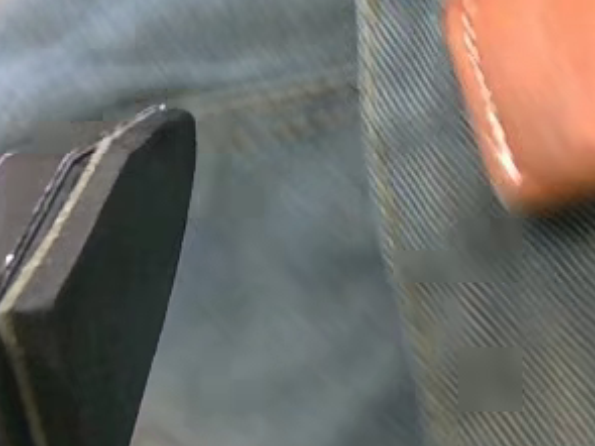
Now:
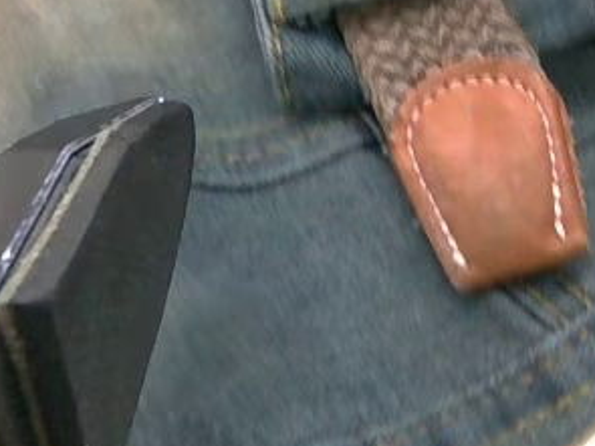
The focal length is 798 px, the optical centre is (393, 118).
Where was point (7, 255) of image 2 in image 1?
on the gripper
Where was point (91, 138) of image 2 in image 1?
on the gripper
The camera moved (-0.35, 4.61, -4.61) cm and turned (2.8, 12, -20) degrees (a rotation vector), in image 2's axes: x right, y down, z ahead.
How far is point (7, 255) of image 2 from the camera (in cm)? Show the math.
Same point in image 1: it moves with the camera, so can't triangulate
Depth ≈ 6.6 cm
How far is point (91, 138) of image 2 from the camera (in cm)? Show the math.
Same point in image 1: it moves with the camera, so can't triangulate
Depth ≈ 8.3 cm
